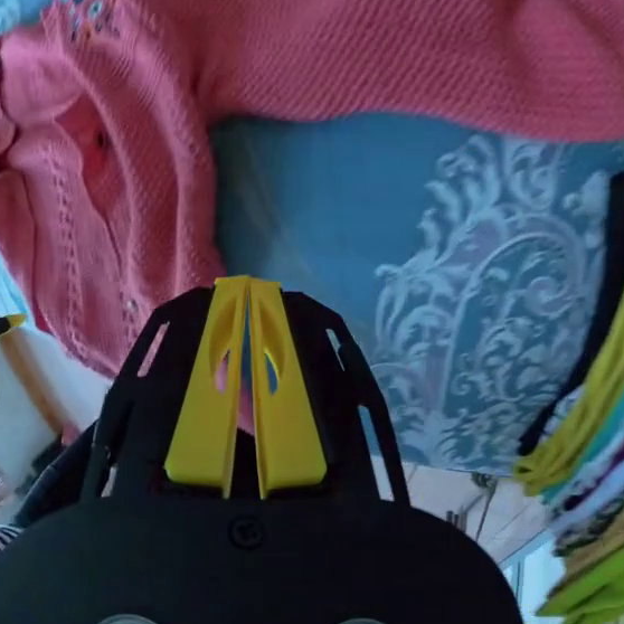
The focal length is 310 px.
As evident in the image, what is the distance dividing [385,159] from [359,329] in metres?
0.14

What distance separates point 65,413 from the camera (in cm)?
259.7

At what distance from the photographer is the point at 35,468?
2483mm

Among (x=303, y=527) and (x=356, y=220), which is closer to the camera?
(x=303, y=527)

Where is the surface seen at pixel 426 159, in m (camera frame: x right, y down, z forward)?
(0.084, -0.104, 0.198)

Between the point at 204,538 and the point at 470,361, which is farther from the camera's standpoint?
the point at 470,361

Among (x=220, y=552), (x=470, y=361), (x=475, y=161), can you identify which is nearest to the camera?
(x=220, y=552)

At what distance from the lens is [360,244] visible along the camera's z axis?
241 millimetres

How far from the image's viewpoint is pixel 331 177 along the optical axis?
0.728 feet

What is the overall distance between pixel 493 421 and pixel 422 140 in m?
0.26

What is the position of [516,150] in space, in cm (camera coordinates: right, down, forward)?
(14.6, -10.5, 17.6)

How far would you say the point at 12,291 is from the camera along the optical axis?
0.46 meters

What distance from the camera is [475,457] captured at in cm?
30.0

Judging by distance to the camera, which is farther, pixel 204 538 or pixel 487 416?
pixel 487 416

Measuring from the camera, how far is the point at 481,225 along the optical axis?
207 millimetres

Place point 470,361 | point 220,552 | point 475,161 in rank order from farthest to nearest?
point 470,361 → point 475,161 → point 220,552

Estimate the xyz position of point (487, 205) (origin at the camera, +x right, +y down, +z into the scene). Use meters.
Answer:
(0.128, -0.072, 0.200)

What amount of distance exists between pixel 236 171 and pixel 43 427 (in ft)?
13.71

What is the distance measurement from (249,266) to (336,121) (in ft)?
0.48

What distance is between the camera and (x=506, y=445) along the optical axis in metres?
0.28

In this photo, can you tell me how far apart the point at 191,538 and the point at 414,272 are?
230 millimetres

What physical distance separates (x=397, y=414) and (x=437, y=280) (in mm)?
143

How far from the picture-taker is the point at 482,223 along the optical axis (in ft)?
0.68
